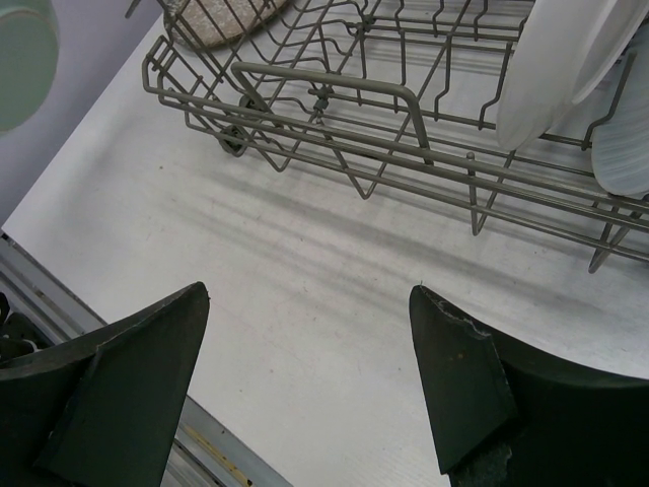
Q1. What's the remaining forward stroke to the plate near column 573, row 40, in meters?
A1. 0.150 meters or so.

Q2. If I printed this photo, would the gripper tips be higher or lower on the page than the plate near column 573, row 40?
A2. In the photo, the gripper tips appear lower than the plate near column 573, row 40.

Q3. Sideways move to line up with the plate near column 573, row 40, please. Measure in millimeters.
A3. About 145 millimeters to the right.

